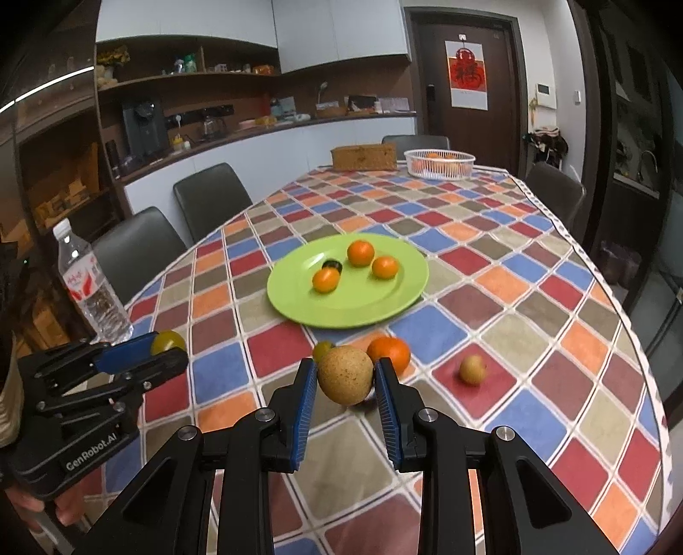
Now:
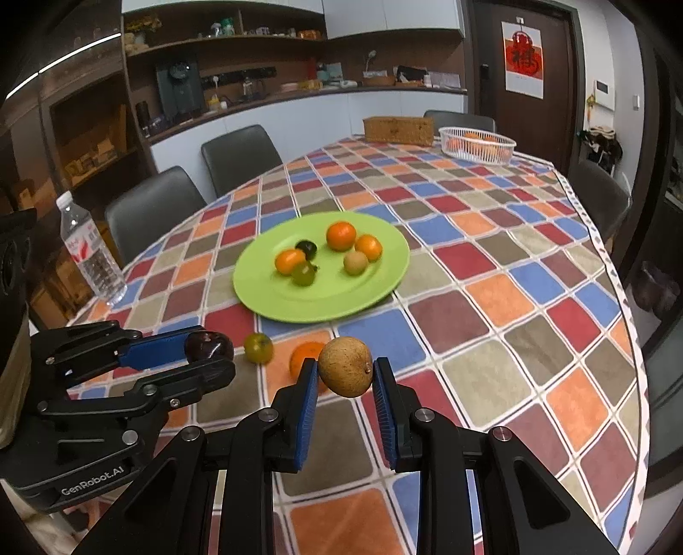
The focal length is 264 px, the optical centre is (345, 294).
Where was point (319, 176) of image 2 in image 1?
[305, 206]
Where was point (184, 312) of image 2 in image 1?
[220, 341]
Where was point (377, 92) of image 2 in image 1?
[331, 122]
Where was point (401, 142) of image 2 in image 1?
[369, 169]
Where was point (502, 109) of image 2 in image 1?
[449, 126]
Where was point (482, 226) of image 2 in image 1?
[468, 232]
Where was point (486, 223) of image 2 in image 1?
[470, 230]
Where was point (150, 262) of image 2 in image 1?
[153, 300]
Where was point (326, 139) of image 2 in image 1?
[291, 174]
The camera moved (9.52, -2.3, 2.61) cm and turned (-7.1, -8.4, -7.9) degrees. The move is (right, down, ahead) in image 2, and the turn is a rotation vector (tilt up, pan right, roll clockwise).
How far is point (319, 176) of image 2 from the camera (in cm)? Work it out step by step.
In image 1: (305, 206)
Lens distortion: too large to triangulate
Depth by eye ≈ 61.4 cm
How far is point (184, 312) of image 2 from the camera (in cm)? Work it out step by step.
In image 1: (220, 341)
Lens distortion: too large to triangulate
Depth by eye ≈ 30.0 cm
